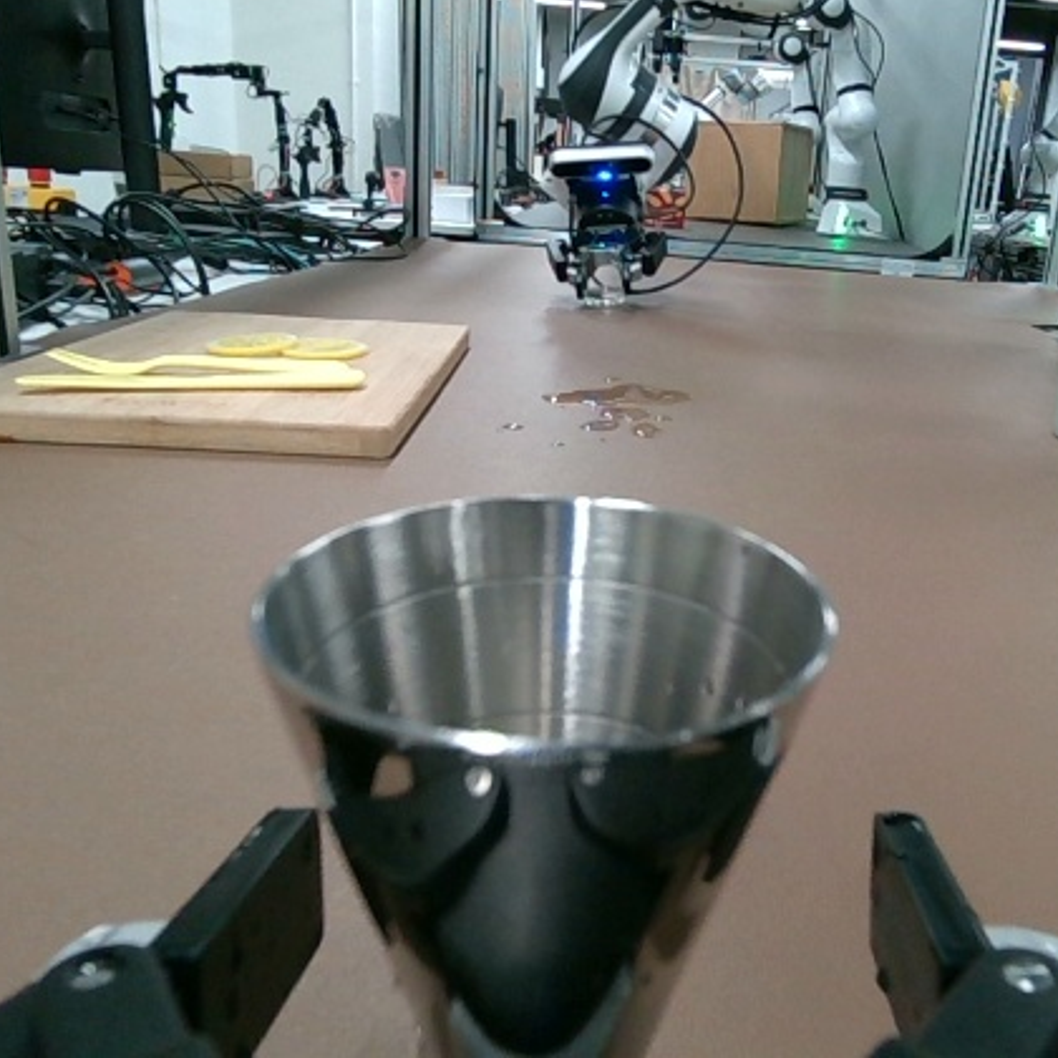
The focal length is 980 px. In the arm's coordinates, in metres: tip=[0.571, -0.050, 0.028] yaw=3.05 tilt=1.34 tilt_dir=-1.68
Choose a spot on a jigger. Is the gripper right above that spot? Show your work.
Jigger: pixel (542, 693)
Where the gripper would land: (594, 1026)
Offset right in the picture ≈ -0.005 m
Offset up in the picture ≈ -0.053 m, ignoring height (the point only appears above the landing spot because of the viewpoint)
Picture right, in the arm's axes = (cos(yaw), sin(yaw)) = (cos(3.05), sin(3.05)) = (-0.996, 0.091)
Picture up, in the arm's axes = (-sin(yaw), cos(yaw)) = (-0.091, -0.996)
Move = offset right · picture right + offset up · picture up = -0.005 · (-0.996, 0.091) + (-0.053) · (-0.091, -0.996) = (0.010, 0.052) m
New position = tip + move = (0.571, -0.050) + (0.010, 0.052) = (0.581, 0.002) m
Distance to move = √(0.010² + 0.052²) = 0.053 m
Lined up (within 0.02 m)? 0.053 ≥ 0.02, so no
